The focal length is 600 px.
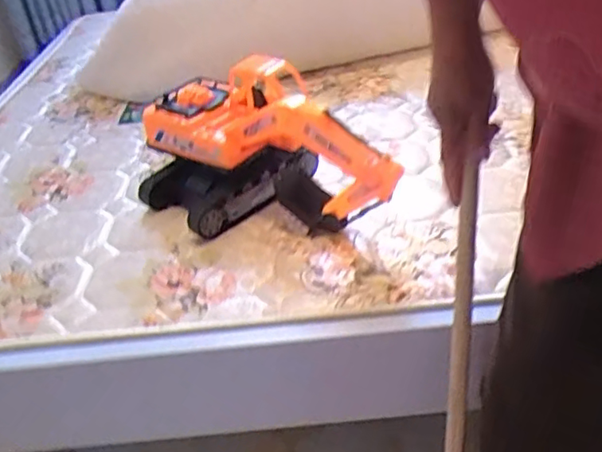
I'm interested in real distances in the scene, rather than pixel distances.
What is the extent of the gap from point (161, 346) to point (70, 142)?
1.948 ft

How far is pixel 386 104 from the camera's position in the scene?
1150 millimetres

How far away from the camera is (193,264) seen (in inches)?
31.80

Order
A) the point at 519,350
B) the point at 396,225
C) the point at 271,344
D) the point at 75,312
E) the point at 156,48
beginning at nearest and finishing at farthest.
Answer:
the point at 519,350
the point at 271,344
the point at 75,312
the point at 396,225
the point at 156,48

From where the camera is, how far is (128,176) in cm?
105.4

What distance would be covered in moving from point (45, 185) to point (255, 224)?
0.405m

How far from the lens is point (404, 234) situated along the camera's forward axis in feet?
2.666

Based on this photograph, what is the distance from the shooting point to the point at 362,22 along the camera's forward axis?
138.1 cm

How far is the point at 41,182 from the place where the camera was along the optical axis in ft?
3.368

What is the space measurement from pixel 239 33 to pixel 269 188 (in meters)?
0.529

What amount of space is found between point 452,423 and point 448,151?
265mm

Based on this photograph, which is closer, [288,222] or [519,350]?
[519,350]

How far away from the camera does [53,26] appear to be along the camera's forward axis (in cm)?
216.9

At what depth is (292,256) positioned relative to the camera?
0.800 metres

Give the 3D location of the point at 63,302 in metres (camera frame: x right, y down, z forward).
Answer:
(-0.306, 0.099, 0.770)

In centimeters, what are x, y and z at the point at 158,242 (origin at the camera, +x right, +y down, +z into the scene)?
(-20.6, 2.4, 86.4)

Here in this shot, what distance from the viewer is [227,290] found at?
2.457ft

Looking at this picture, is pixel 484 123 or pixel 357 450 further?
pixel 357 450

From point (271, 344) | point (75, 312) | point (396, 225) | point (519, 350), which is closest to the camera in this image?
point (519, 350)

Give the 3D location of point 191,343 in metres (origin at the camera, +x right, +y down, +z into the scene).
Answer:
(-0.126, 0.136, 0.691)

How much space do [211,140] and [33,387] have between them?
0.390 meters

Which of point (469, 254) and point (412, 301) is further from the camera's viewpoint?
point (412, 301)

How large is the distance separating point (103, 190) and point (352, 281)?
48.2 centimetres
